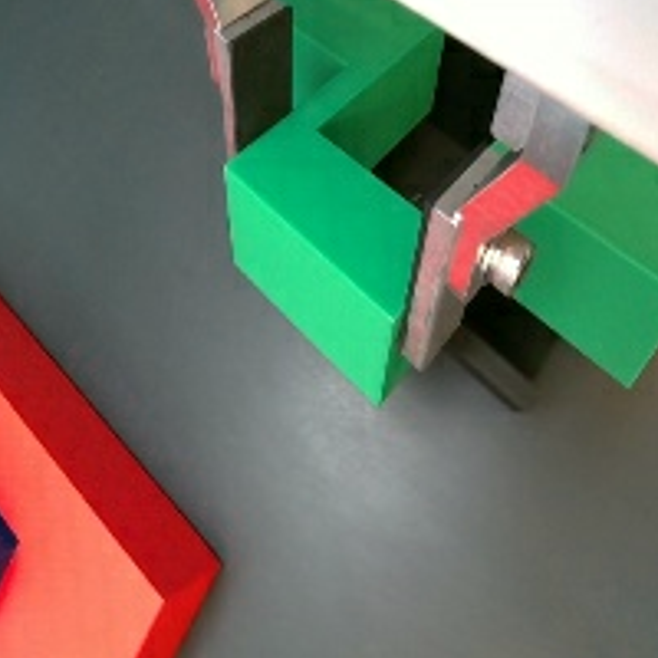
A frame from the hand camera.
Operator: i need the depth for the spot at pixel (554, 616)
Use cm.
Robot: 20.6
Operator: quick q: the spot at pixel (537, 37) under 10 cm from the cam?
Robot: Yes.
Operator: how far past the spot at pixel (597, 103) is the spot at pixel (14, 643), depth-wise
Use cm.
Robot: 13.6
Operator: Give me the range from the camera to the spot at pixel (370, 297). Use cm.
Robot: 14.1
Operator: How far off is the spot at pixel (649, 524) from whoever took this picture? Use cm.
Robot: 20.1
Operator: What is the distance between the spot at pixel (14, 643) and the spot at pixel (554, 616), measured point to point? Use cm.
Robot: 22.0
Operator: How far into the scene is the spot at pixel (34, 406), counting from the camera? Use cm.
Robot: 22.5
